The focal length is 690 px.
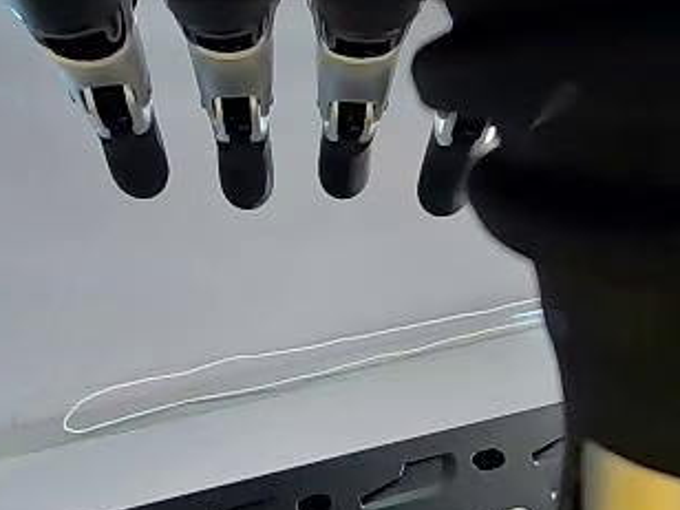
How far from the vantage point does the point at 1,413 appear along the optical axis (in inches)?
34.26

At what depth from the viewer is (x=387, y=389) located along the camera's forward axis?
97.6 centimetres

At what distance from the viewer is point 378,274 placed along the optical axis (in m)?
1.089

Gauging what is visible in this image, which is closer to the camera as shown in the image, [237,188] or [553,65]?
[553,65]

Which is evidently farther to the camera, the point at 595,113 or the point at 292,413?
the point at 292,413

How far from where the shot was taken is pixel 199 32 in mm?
149

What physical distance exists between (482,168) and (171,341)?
94.4cm

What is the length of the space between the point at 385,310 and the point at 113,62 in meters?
0.937

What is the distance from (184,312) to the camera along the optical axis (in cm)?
100.3

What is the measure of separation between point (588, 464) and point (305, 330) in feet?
3.113

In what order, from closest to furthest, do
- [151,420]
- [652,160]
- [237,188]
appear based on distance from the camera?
[652,160] < [237,188] < [151,420]

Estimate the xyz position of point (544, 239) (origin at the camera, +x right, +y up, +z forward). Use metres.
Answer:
(0.018, 0.001, 0.066)

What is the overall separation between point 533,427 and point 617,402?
12.8 cm

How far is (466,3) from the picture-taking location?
6.7cm

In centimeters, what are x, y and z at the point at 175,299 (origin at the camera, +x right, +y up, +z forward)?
(-24.4, -6.4, 101.4)

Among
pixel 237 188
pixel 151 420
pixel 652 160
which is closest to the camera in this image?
pixel 652 160

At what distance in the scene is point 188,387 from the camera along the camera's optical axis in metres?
0.931

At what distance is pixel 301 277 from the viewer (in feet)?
3.506

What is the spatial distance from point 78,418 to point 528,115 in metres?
0.922

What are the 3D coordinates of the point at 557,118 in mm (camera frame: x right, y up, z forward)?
(18, 11, 64)

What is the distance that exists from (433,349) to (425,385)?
0.061 m

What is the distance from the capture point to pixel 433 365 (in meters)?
1.012
